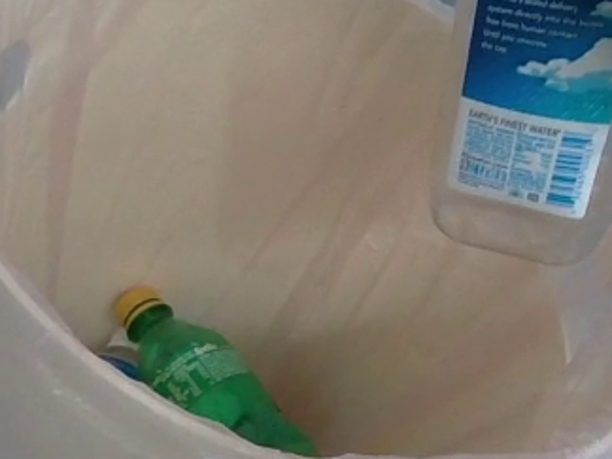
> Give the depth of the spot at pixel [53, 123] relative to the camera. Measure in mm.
329 mm
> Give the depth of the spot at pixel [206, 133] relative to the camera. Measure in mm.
399 mm
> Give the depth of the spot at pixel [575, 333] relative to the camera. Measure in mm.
309 mm
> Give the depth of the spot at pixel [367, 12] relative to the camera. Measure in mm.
365 mm
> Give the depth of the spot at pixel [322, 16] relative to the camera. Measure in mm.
366 mm
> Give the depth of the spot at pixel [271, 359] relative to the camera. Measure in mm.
504 mm
